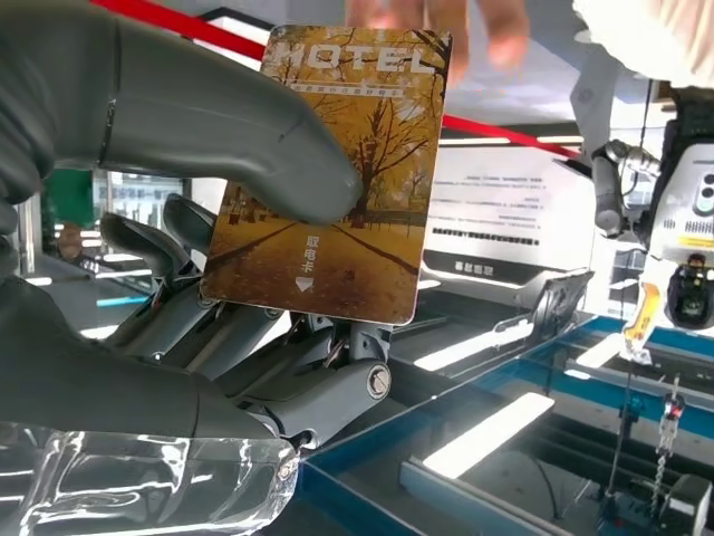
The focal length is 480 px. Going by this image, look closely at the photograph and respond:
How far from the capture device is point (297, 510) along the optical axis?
2143 millimetres

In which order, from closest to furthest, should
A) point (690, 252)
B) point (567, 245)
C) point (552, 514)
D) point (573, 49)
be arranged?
point (690, 252), point (552, 514), point (573, 49), point (567, 245)

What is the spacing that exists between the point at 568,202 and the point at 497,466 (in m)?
3.89

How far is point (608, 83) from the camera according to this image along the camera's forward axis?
9.726ft

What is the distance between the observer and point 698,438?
3.16 meters

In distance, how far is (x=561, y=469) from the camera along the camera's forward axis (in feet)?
9.75

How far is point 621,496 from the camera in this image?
5.798ft

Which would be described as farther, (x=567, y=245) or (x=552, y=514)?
(x=567, y=245)

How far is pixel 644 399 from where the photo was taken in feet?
11.88

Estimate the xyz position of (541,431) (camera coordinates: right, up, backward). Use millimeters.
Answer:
(1240, -1100, -3225)

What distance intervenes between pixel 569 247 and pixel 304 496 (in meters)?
4.67

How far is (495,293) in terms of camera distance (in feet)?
18.93

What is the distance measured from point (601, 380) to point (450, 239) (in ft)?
9.92

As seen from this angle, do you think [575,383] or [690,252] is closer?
[690,252]

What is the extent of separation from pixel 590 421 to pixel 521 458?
0.79m

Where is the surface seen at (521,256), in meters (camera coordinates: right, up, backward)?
(2.059, 0.144, -6.058)

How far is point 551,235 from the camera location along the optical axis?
231.22 inches

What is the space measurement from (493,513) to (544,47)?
308.7cm

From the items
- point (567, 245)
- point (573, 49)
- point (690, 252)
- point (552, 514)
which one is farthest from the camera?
point (567, 245)

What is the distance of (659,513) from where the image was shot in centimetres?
159.8

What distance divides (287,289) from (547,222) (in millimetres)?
6263

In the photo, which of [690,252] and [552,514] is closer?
[690,252]

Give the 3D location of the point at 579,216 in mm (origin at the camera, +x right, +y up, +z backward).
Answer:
(2619, 609, -5698)
